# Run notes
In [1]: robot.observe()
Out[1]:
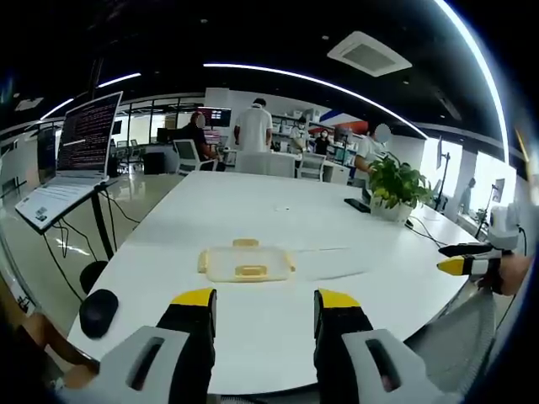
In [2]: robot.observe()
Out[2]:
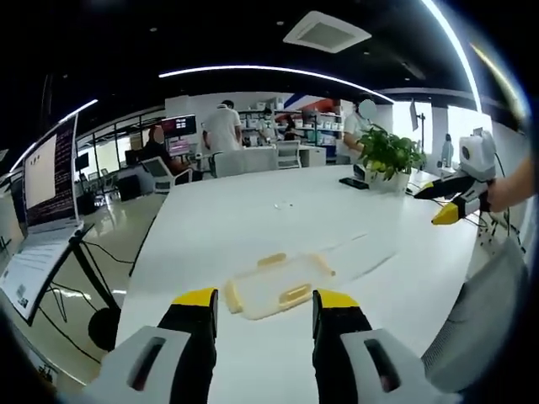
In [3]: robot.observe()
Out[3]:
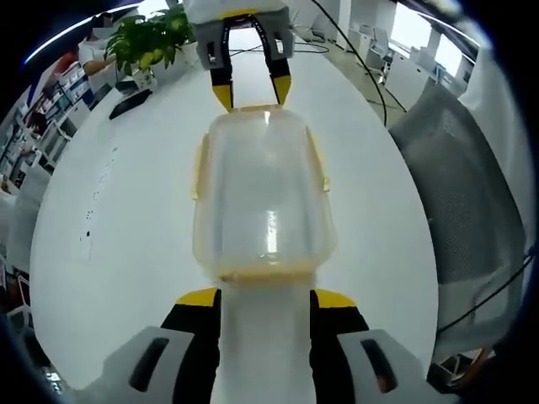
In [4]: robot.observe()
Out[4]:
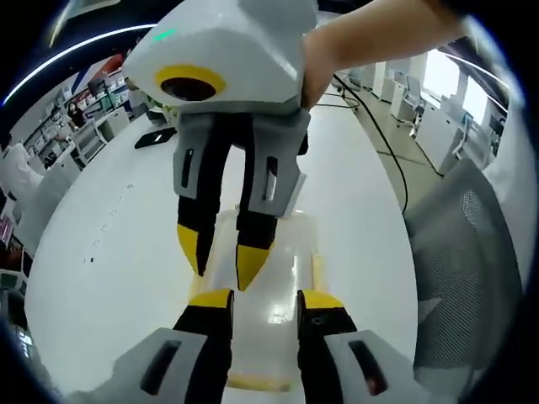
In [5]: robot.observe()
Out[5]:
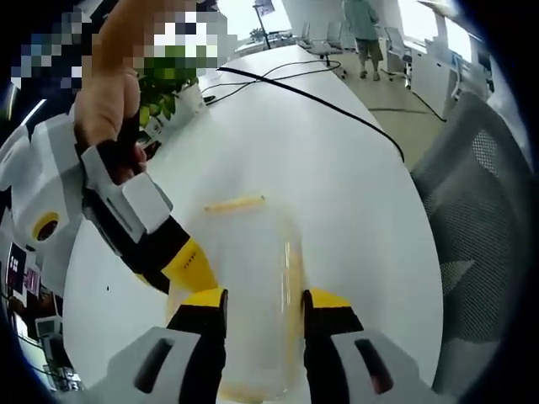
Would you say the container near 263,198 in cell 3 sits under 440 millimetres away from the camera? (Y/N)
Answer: Y
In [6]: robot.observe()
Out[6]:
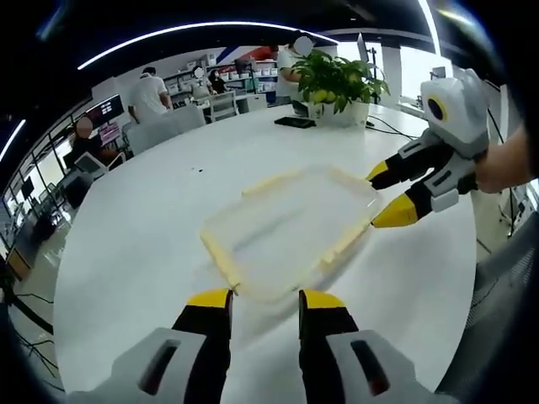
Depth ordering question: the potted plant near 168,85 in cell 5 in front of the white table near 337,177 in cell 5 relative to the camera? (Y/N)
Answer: N
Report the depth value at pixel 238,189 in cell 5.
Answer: 278 millimetres
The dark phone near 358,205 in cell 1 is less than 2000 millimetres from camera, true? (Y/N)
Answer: Y
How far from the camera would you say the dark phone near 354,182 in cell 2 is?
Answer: 859 millimetres
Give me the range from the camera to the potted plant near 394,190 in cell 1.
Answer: 695 millimetres
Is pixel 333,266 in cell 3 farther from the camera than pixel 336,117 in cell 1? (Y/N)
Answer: N
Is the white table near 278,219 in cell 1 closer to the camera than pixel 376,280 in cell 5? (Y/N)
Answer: N
